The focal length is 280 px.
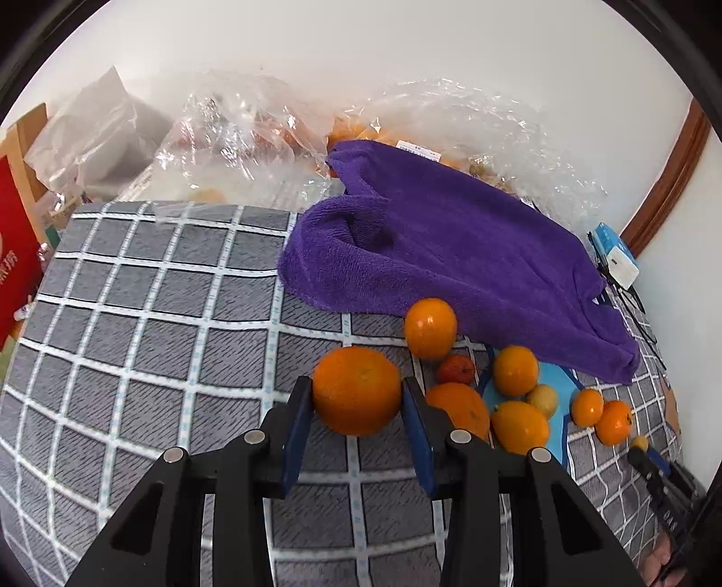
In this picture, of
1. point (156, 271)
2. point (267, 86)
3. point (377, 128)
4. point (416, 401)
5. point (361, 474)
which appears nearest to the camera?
point (416, 401)

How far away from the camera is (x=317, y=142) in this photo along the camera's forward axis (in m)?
0.234

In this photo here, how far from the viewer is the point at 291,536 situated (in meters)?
0.090

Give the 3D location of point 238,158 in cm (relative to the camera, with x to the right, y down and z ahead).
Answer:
(-10.6, -14.0, 20.7)

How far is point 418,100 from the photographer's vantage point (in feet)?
0.918

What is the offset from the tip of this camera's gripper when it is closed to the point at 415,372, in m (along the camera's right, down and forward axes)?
(0.035, 0.000, 0.027)

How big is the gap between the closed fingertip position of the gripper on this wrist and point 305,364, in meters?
0.031

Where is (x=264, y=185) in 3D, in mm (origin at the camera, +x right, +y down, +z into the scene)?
(-79, -110, 212)

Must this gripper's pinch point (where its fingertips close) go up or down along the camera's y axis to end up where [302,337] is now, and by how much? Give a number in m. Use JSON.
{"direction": "up", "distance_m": 0.021}

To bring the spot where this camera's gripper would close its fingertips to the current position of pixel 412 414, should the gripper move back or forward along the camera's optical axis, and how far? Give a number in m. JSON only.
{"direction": "back", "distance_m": 0.034}

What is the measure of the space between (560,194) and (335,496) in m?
0.511

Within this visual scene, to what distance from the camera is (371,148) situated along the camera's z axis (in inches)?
9.99

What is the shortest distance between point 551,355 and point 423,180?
22.2cm

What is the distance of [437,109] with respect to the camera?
291 millimetres

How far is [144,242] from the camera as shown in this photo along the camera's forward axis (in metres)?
0.153

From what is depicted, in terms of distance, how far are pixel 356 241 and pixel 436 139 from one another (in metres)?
0.266

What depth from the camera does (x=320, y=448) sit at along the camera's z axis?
0.393 ft

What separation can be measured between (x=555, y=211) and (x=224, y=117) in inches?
19.85

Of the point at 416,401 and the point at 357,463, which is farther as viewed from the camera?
the point at 357,463

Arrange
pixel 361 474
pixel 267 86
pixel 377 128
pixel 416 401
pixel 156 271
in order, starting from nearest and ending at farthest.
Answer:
pixel 416 401, pixel 361 474, pixel 156 271, pixel 267 86, pixel 377 128

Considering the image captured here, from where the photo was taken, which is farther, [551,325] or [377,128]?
[377,128]

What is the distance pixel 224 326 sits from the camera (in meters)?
0.143

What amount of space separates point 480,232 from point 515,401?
18.9 centimetres

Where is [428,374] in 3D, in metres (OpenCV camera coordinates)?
(0.043, 0.036, 0.159)

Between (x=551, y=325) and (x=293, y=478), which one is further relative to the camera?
(x=551, y=325)

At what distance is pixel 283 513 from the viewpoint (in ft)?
0.316

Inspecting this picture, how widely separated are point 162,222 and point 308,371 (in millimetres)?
157
